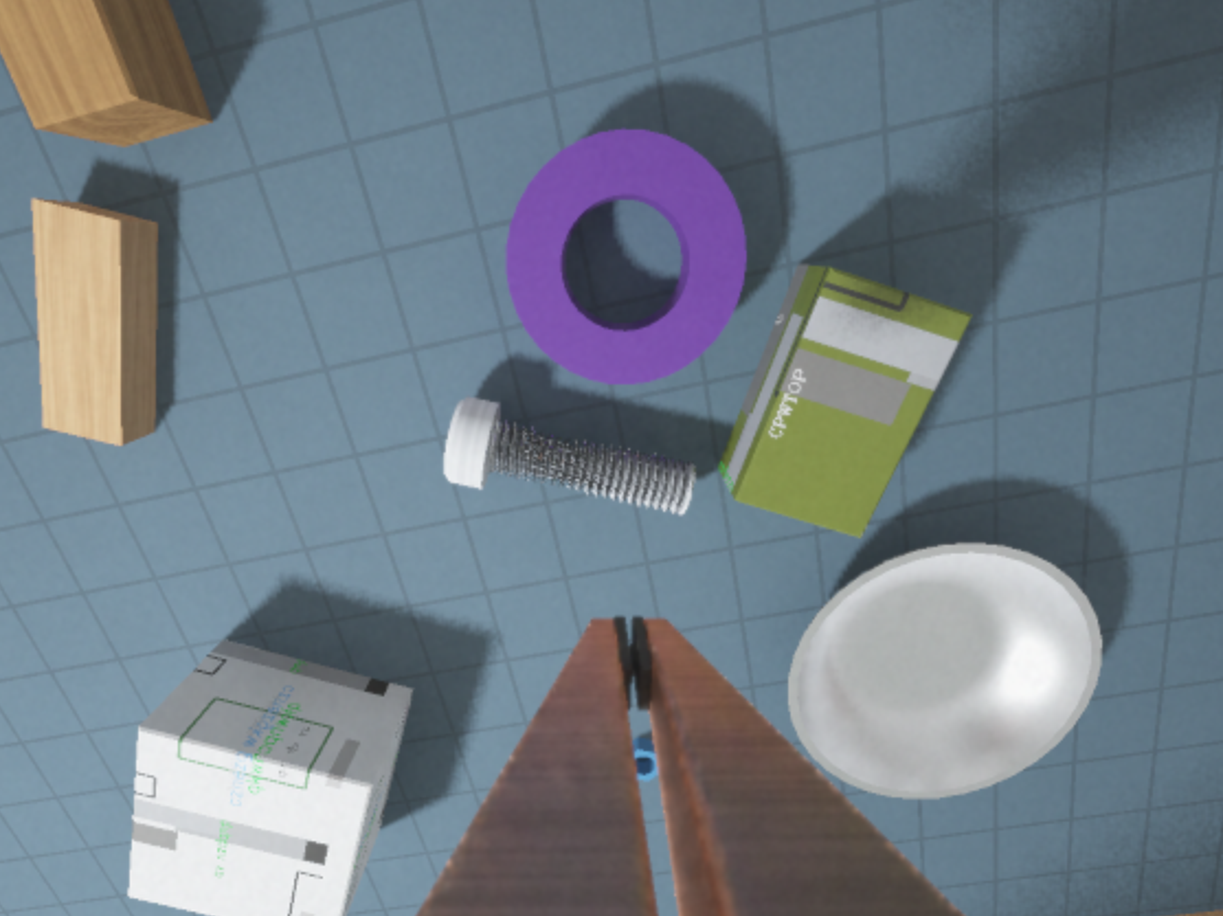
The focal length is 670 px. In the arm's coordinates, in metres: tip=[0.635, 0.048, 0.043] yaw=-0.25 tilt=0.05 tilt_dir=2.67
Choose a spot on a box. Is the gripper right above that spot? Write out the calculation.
Box: pixel (837, 398)
Spot straight below the gripper: (618, 476)
Error right in the image ≈ 0.053 m
Error up in the image ≈ 0.026 m
Image right, in the arm's axes = (cos(yaw), sin(yaw)) = (cos(-0.25), sin(-0.25)) = (0.969, -0.247)
Image up, in the arm's axes = (-sin(yaw), cos(yaw)) = (0.247, 0.969)
Move = error right × image right + error up × image up = 0.053 × (0.969, -0.247) + 0.026 × (0.247, 0.969) = (0.058, 0.012) m
Goal = tip + move = (0.635, 0.048) + (0.058, 0.012) = (0.693, 0.060) m
Length of the move = √(0.058² + 0.012²) = 0.059 m
Lined up (within 0.02 m)? 0.059 ≥ 0.02, so no
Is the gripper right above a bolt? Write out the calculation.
Bolt: pixel (560, 462)
Spot straight below the gripper: (618, 476)
Error right in the image ≈ -0.016 m
Error up in the image ≈ 0.003 m
Image right, in the arm's axes = (cos(yaw), sin(yaw)) = (cos(-0.25), sin(-0.25)) = (0.969, -0.247)
Image up, in the arm's axes = (-sin(yaw), cos(yaw)) = (0.247, 0.969)
Move = error right × image right + error up × image up = -0.016 × (0.969, -0.247) + 0.003 × (0.247, 0.969) = (-0.015, 0.007) m
Goal = tip + move = (0.635, 0.048) + (-0.015, 0.007) = (0.620, 0.055) m
Length of the move = √((-0.015)² + 0.007²) = 0.017 m
Lined up (within 0.02 m)? 0.017 < 0.02, so yes
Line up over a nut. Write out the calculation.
Nut: pixel (646, 765)
Spot straight below the gripper: (618, 476)
Error right in the image ≈ 0.014 m
Error up in the image ≈ -0.116 m
Image right, in the arm's axes = (cos(yaw), sin(yaw)) = (cos(-0.25), sin(-0.25)) = (0.969, -0.247)
Image up, in the arm's axes = (-sin(yaw), cos(yaw)) = (0.247, 0.969)
Move = error right × image right + error up × image up = 0.014 × (0.969, -0.247) + (-0.116) × (0.247, 0.969) = (-0.015, -0.116) m
Goal = tip + move = (0.635, 0.048) + (-0.015, -0.116) = (0.620, -0.068) m
Length of the move = √((-0.015)² + (-0.116)²) = 0.117 m
Lined up already (within 0.02 m)? 0.117 ≥ 0.02, so no
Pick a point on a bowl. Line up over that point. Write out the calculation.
Bowl: pixel (945, 671)
Spot straight below the gripper: (618, 476)
Error right in the image ≈ 0.111 m
Error up in the image ≈ -0.071 m
Image right, in the arm's axes = (cos(yaw), sin(yaw)) = (cos(-0.25), sin(-0.25)) = (0.969, -0.247)
Image up, in the arm's axes = (-sin(yaw), cos(yaw)) = (0.247, 0.969)
Move = error right × image right + error up × image up = 0.111 × (0.969, -0.247) + (-0.071) × (0.247, 0.969) = (0.090, -0.096) m
Goal = tip + move = (0.635, 0.048) + (0.090, -0.096) = (0.725, -0.048) m
Length of the move = √(0.090² + (-0.096)²) = 0.132 m
Lined up already (within 0.02 m)? 0.132 ≥ 0.02, so no
